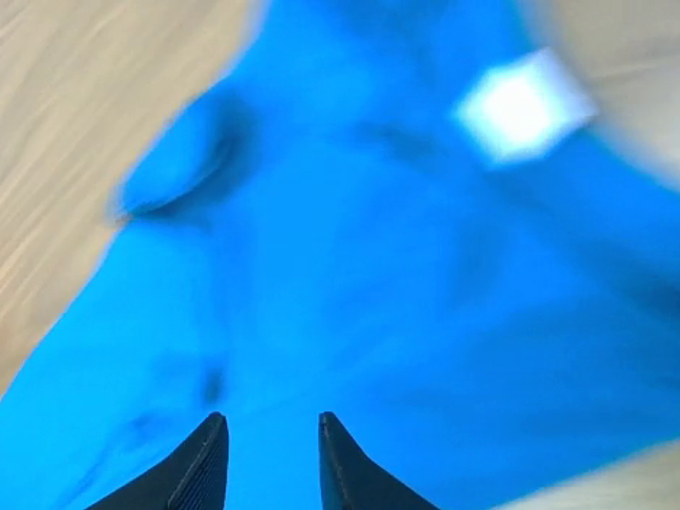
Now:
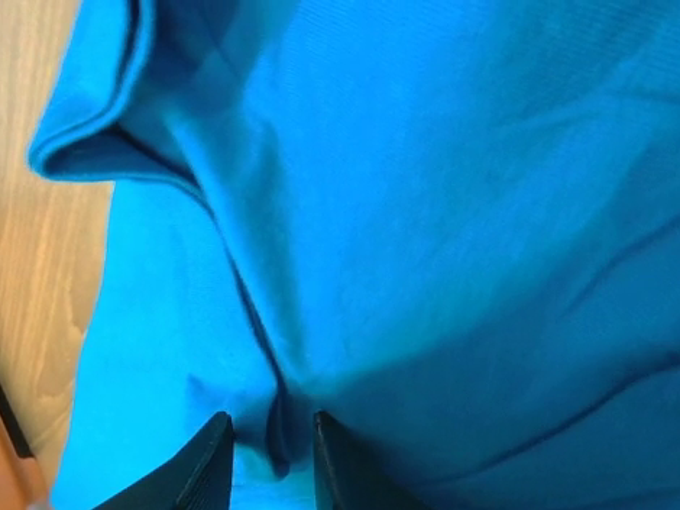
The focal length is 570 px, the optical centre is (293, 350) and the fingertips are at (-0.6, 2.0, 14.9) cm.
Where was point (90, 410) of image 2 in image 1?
[12, 415]
